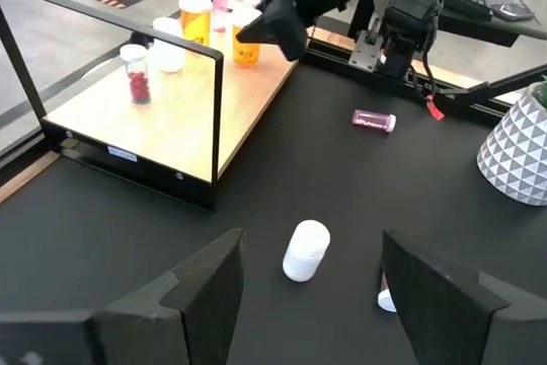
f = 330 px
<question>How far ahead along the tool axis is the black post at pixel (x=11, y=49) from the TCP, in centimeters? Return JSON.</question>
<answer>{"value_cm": 21.7}</answer>
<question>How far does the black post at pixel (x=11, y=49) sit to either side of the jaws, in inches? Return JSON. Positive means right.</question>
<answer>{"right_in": -10.1}</answer>
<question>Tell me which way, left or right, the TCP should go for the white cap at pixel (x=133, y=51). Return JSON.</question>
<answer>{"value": "left"}</answer>
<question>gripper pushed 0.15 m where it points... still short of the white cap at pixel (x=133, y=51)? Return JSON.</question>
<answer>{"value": true}</answer>
